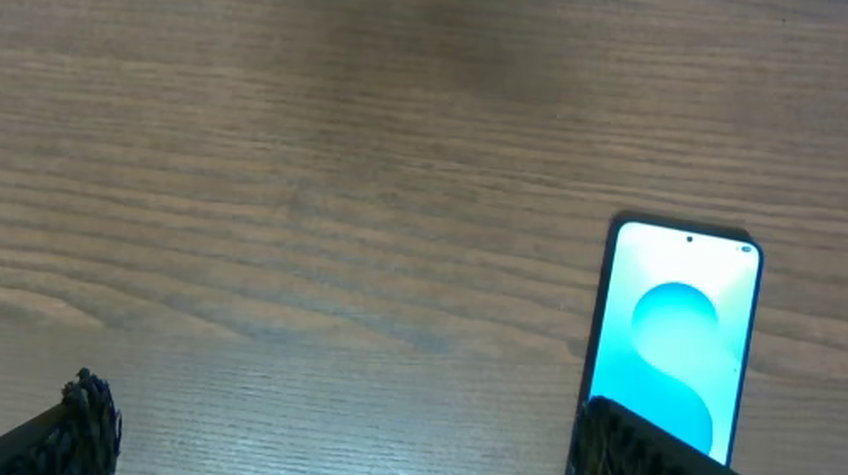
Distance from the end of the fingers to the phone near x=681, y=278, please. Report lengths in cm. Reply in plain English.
The distance from the fingertips to the phone is 24.8 cm.

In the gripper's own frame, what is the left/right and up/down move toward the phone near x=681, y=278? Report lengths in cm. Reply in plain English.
To center the phone near x=681, y=278 on the tool axis, the gripper moves 17.0 cm to the right and 6.7 cm down.

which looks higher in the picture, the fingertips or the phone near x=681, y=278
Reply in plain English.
The phone near x=681, y=278 is higher in the picture.

